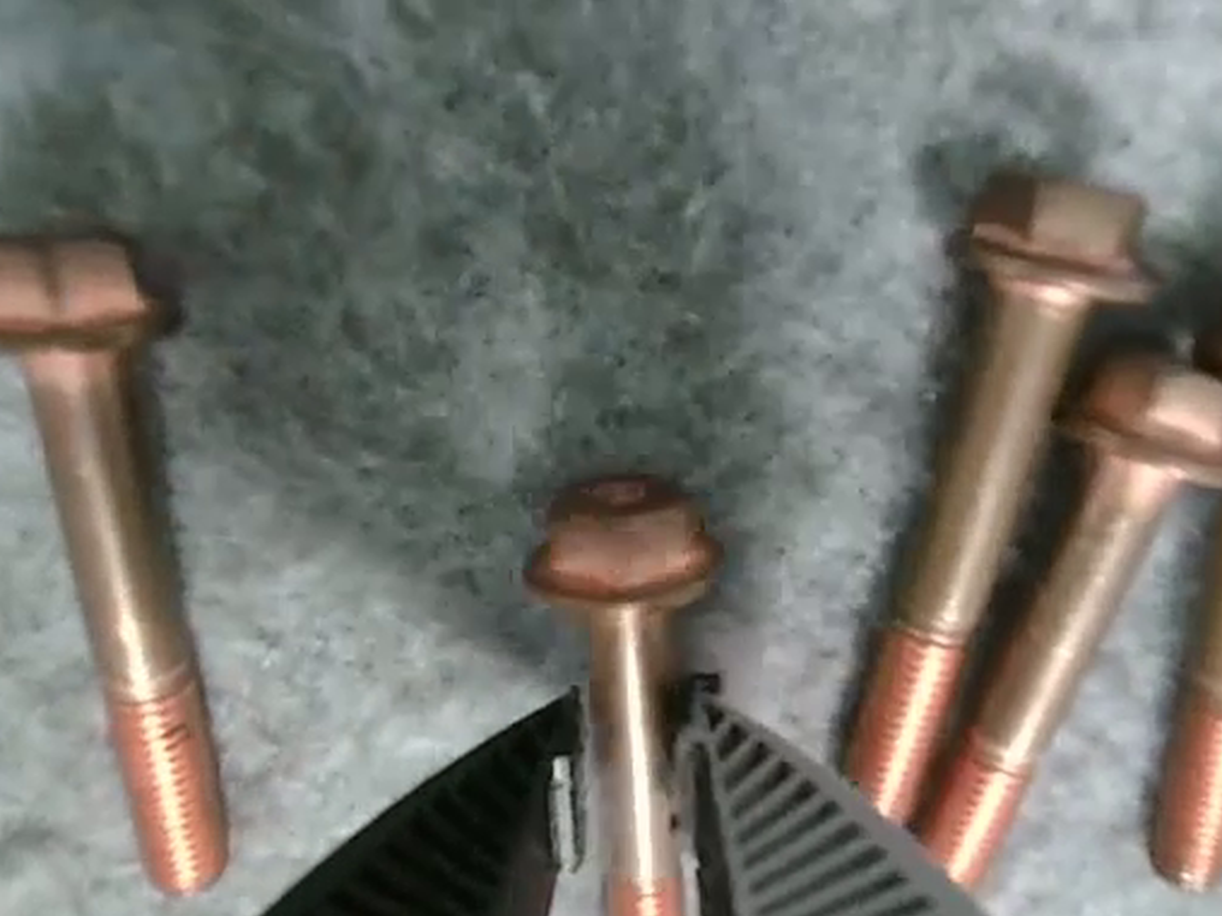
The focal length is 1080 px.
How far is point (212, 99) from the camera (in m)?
0.125
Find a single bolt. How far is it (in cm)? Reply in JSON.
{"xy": [102, 546], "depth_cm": 13.1}
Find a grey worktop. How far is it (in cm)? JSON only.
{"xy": [487, 210], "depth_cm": 13.0}
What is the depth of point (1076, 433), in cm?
13.6
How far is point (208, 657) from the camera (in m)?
0.148
